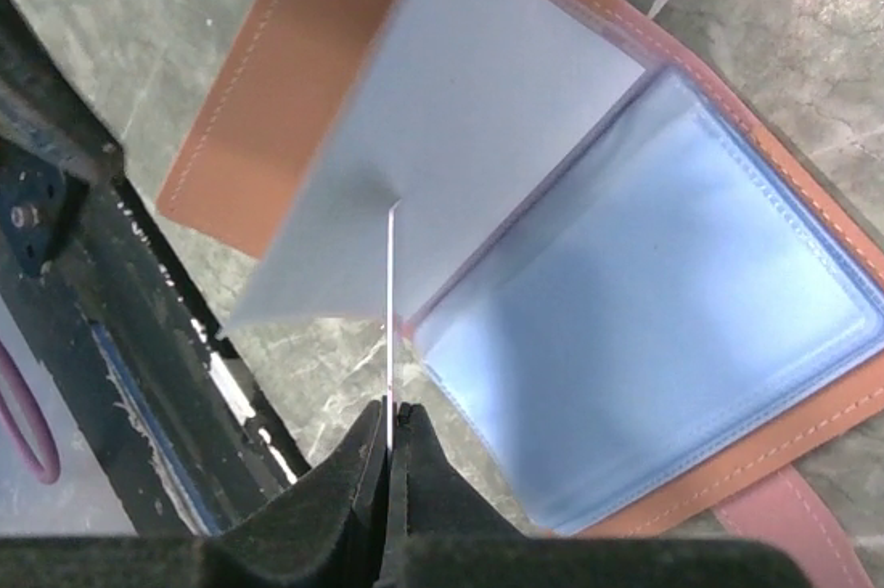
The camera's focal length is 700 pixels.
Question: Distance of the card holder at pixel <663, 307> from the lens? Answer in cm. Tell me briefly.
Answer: That's 15.4cm.

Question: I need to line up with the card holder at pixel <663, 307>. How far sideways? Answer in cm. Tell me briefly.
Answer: It comes to 5.9cm right.

